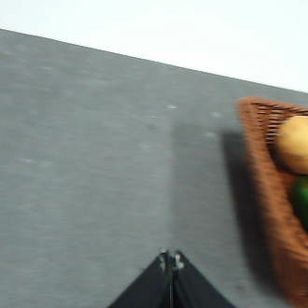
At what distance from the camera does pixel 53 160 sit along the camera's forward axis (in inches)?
15.61

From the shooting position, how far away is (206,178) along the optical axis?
1.396 ft

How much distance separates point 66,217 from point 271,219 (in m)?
0.15

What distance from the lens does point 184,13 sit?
28.20 inches

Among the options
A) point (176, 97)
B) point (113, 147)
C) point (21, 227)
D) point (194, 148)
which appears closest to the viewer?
point (21, 227)

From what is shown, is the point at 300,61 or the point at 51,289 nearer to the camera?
the point at 51,289

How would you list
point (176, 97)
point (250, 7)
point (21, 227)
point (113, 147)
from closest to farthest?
1. point (21, 227)
2. point (113, 147)
3. point (176, 97)
4. point (250, 7)

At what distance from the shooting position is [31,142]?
41.8 centimetres

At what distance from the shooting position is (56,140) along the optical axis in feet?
1.42

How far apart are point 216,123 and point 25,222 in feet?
1.02

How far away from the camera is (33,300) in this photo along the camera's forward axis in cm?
25.5

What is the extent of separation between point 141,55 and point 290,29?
10.16 inches

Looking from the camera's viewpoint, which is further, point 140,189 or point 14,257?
point 140,189

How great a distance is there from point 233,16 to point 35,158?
1.531ft

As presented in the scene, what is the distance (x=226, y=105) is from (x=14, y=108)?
301 millimetres

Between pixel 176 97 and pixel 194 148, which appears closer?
pixel 194 148

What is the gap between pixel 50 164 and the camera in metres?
0.39

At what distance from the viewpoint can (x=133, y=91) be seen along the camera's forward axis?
0.60 metres

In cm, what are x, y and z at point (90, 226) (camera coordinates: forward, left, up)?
(32.5, 4.8, -5.6)

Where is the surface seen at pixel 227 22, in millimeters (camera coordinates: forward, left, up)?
(722, -123, 221)

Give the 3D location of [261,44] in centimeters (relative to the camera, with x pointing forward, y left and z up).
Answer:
(74.1, -18.7, 19.0)

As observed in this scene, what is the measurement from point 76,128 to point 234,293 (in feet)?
0.84

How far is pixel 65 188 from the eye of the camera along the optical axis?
361 mm
